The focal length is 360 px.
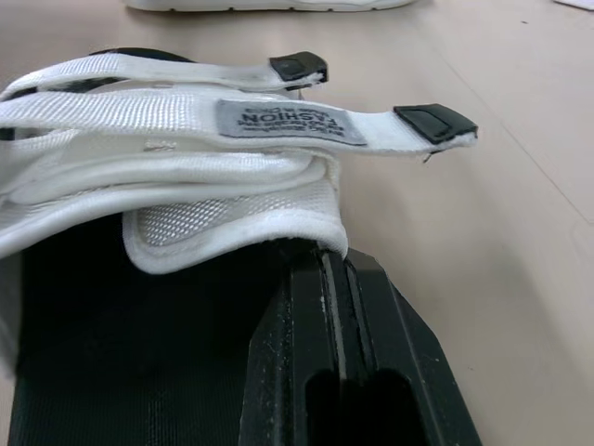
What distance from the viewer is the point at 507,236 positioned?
0.505ft

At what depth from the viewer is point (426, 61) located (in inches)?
10.54

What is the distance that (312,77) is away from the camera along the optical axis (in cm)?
15.1

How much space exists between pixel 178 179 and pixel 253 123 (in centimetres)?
2.2

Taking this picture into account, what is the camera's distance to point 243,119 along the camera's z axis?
0.085m

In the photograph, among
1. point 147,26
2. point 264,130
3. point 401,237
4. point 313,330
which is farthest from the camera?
point 147,26

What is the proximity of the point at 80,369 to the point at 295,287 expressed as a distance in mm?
62

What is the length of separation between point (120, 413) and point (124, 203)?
49mm

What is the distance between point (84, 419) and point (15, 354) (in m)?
0.027

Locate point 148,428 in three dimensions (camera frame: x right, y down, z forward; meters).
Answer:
(-0.035, 0.047, 0.083)

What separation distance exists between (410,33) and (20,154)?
0.998 ft

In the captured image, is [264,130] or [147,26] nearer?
[264,130]

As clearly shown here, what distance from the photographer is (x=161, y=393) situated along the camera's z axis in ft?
0.287

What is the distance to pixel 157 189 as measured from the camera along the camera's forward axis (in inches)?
3.17

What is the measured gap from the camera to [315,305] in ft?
0.211

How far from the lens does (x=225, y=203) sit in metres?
0.083

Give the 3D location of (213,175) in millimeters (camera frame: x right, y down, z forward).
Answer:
(-19, -11, 80)

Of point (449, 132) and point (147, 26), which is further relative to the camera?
point (147, 26)

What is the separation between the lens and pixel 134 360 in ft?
0.299

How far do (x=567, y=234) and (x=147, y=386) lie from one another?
17.5 cm

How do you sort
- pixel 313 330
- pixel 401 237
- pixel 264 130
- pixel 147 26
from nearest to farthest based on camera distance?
1. pixel 313 330
2. pixel 264 130
3. pixel 401 237
4. pixel 147 26

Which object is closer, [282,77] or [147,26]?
[282,77]

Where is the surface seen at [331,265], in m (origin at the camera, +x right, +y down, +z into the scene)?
(0.007, 0.009, 0.076)
